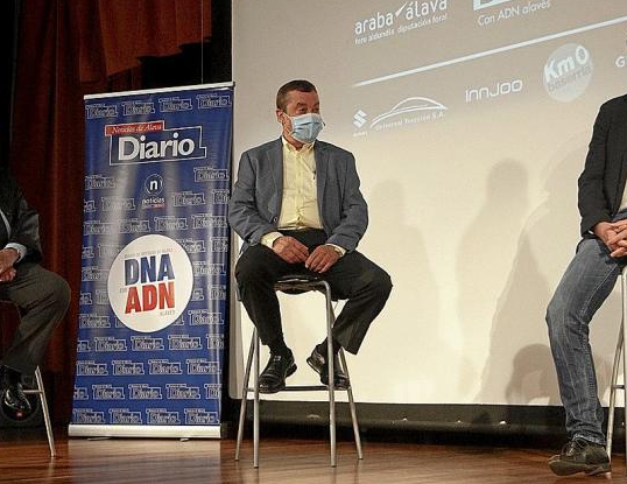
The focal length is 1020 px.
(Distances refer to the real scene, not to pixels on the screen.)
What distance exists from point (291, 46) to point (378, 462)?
2198 mm

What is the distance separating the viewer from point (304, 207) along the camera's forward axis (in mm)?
3463

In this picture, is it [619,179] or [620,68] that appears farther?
[620,68]

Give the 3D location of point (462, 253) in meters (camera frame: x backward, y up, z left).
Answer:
(-4.20, -0.05, -0.61)

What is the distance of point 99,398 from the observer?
4.87 meters

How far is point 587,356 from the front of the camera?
9.43 ft

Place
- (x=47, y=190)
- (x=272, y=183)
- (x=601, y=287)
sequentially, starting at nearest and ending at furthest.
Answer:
1. (x=601, y=287)
2. (x=272, y=183)
3. (x=47, y=190)

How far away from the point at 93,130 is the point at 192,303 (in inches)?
41.0

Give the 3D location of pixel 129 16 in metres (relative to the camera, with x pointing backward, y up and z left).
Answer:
(-5.37, 1.18, 0.96)

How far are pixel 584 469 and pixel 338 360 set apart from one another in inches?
44.8

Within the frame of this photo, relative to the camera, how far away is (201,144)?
15.9 feet

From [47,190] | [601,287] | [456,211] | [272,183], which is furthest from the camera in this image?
[47,190]

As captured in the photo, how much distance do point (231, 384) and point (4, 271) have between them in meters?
1.77

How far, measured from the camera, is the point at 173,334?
15.6 feet

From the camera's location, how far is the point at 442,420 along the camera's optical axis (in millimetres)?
4219

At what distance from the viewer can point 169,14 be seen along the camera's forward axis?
5.24 metres

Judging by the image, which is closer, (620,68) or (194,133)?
(620,68)

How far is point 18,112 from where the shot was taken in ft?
19.2

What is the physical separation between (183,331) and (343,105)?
1.28 metres

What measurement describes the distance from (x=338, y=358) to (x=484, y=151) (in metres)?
1.09

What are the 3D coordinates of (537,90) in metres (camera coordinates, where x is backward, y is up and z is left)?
(-3.97, 0.59, -0.87)

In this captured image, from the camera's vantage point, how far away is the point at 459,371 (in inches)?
164

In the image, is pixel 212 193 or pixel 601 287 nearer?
pixel 601 287
